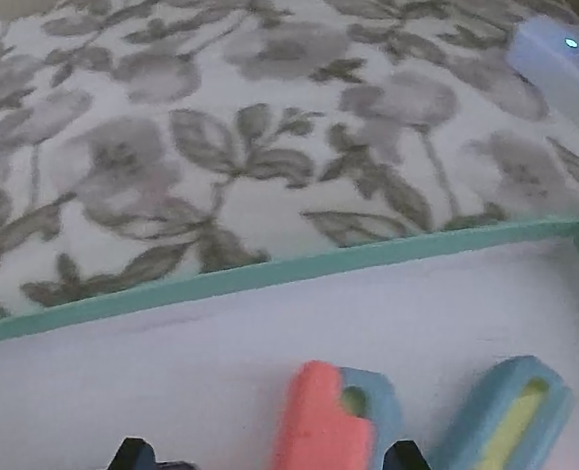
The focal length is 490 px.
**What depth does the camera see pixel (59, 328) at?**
0.180 m or so.

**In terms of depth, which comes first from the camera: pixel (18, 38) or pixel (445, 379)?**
Should be pixel (445, 379).

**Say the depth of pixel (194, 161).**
About 0.244 m from the camera.

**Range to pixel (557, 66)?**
About 0.255 m from the camera.

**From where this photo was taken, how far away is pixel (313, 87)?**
Pixel (313, 87) sits about 0.271 m away.

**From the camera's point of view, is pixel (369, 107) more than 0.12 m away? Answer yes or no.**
yes

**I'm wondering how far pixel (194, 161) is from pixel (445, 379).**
It's about 0.157 m.

